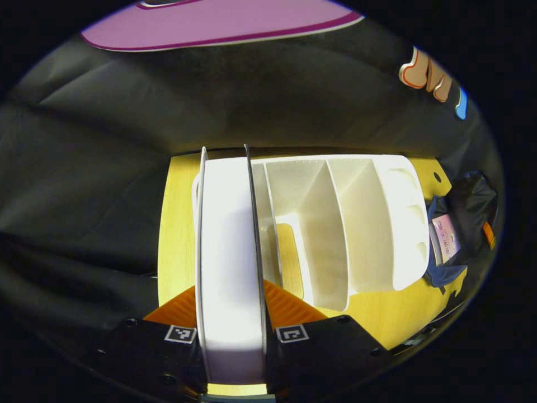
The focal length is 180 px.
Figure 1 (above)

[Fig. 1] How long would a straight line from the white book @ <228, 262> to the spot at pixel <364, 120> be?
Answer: Around 31.4 centimeters
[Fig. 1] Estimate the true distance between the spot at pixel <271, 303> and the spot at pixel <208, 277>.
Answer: Around 4.5 centimeters
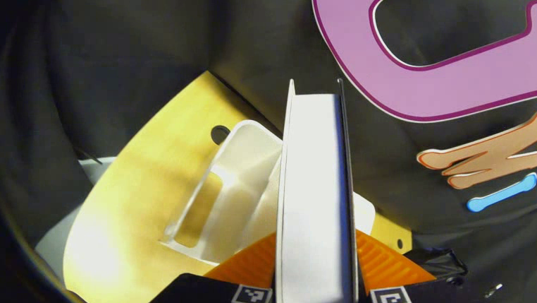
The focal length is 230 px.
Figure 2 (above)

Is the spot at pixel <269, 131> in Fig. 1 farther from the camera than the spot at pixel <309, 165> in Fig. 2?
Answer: Yep
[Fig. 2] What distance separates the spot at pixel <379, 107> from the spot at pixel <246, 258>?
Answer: Around 23.0 centimeters
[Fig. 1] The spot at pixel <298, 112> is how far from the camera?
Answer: Around 22.5 centimeters
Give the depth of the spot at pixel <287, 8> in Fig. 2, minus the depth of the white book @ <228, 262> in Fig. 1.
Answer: 9.2 centimeters
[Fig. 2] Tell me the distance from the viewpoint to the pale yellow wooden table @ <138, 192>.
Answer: Around 27.9 centimeters
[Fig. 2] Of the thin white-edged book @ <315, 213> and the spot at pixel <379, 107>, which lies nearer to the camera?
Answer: The thin white-edged book @ <315, 213>
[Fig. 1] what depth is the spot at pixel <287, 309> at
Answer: Around 9.0 centimeters
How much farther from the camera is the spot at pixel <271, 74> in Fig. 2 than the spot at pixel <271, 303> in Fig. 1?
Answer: 19.3 centimeters
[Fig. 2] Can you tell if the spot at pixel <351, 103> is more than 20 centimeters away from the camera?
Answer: Yep
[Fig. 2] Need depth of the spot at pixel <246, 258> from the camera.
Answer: Around 10.6 centimeters
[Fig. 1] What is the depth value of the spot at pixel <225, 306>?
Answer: Around 8.3 centimeters
